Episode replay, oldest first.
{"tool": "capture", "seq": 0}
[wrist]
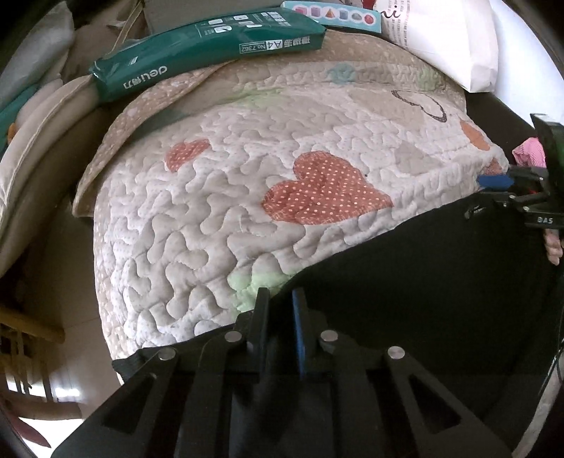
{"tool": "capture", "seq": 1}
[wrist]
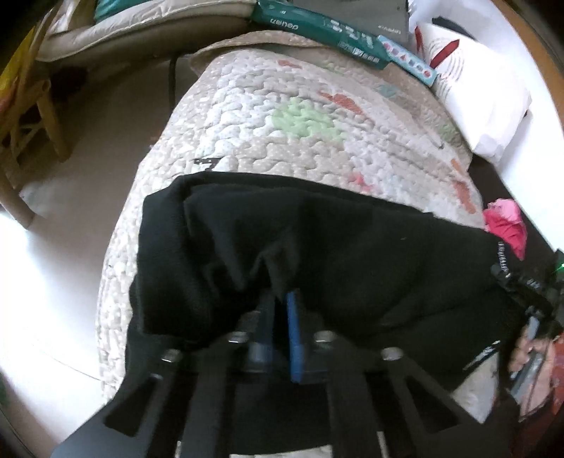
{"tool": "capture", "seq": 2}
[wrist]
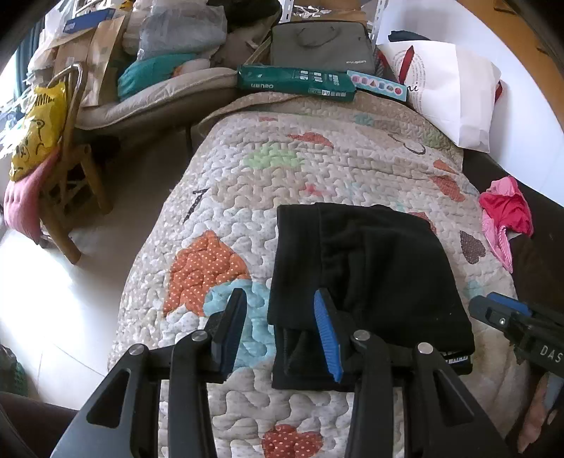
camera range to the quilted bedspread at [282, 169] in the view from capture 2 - 31 cm.
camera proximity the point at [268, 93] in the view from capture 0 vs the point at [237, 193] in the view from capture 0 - The point at [237, 193] in the view from capture 0.
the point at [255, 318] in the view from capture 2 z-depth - 17 cm.
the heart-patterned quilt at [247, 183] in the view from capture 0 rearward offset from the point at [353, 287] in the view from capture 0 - 4 cm.
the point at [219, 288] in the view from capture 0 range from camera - 13 cm.
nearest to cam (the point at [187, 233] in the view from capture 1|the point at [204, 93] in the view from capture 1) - The point at [187, 233] in the view from capture 1.
